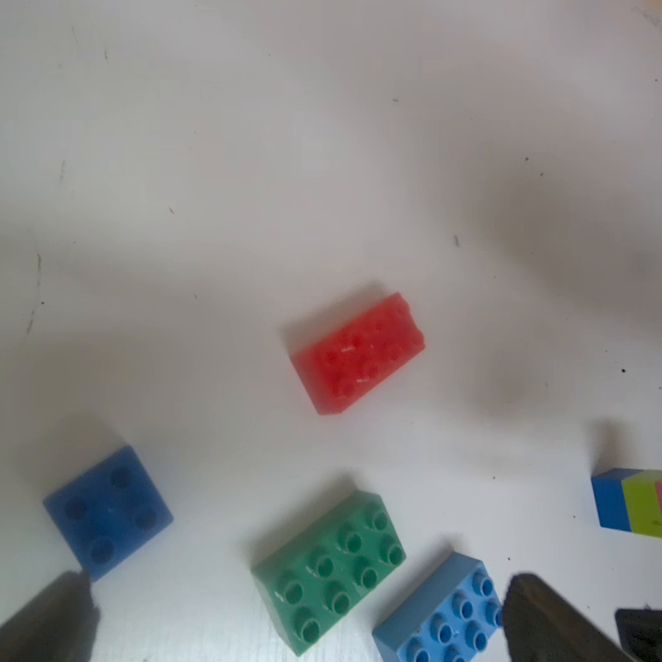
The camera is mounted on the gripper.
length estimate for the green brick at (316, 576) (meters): 0.064
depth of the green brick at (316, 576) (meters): 0.174
